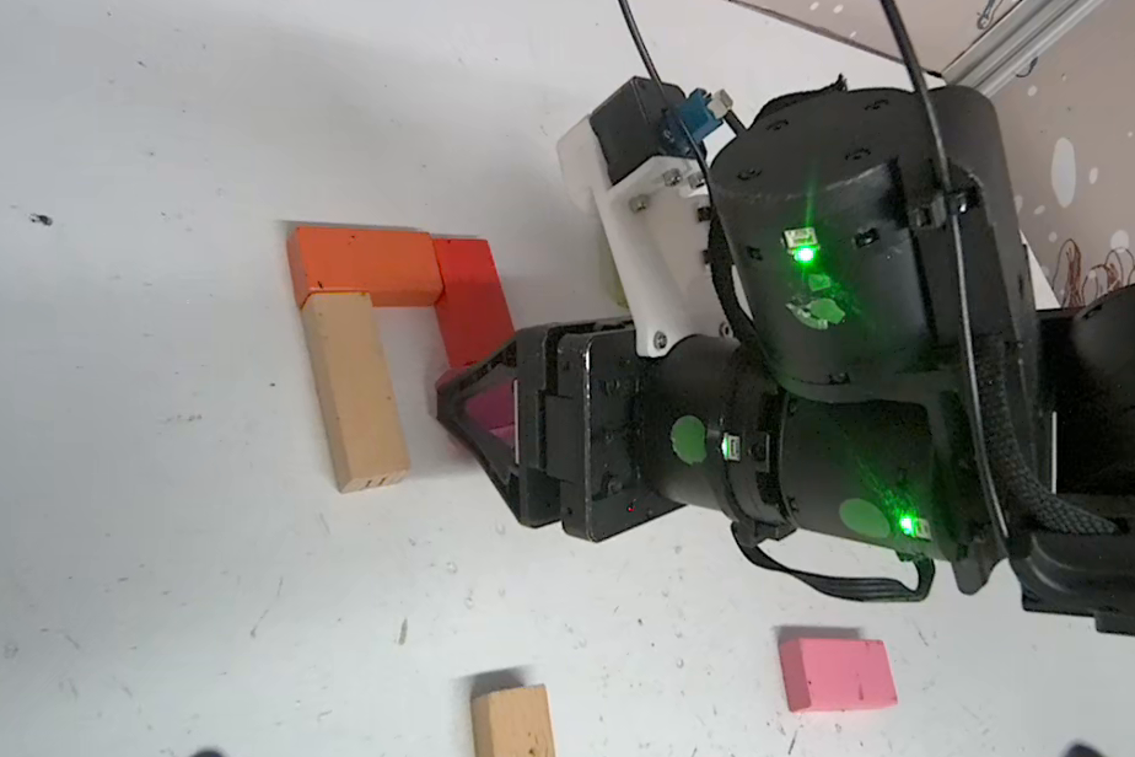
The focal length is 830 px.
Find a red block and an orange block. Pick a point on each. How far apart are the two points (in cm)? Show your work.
Red block: at (475, 323), depth ≈ 37.1 cm
Orange block: at (377, 262), depth ≈ 35.7 cm
Difference in the image plane ≈ 4.7 cm
Depth difference = 37.1 - 35.7 = 1.4 cm
Straight-line distance = √(difference in the image plane² + depth difference²) = √(4.7² + 1.4²) = 4.9 cm
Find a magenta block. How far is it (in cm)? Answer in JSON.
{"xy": [835, 672], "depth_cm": 39.5}
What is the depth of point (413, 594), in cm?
31.4
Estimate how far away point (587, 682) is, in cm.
33.7
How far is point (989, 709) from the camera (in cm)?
46.6
